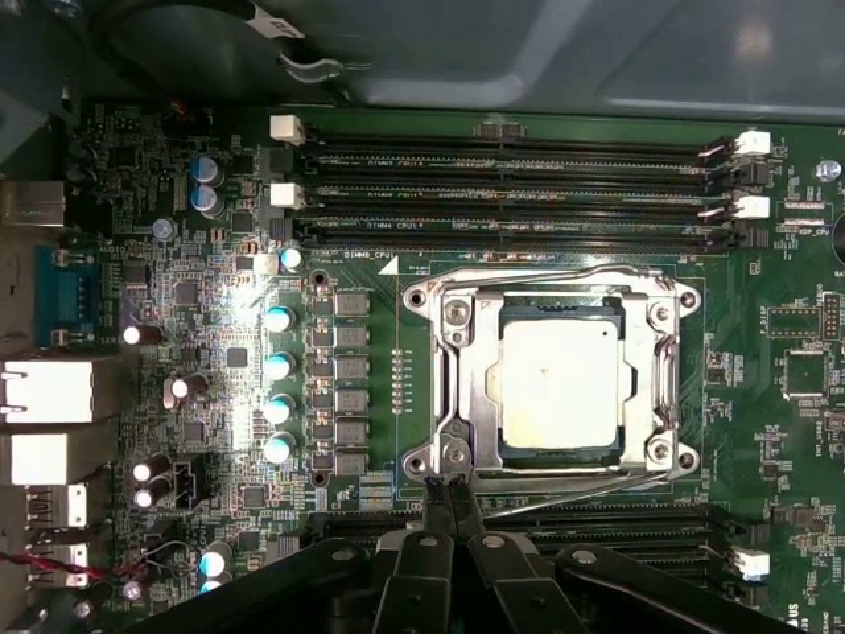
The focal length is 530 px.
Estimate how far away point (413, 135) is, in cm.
17.6
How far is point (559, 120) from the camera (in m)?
0.179
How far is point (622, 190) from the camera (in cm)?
17.9
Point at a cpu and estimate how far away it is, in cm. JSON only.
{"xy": [563, 382], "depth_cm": 17.4}
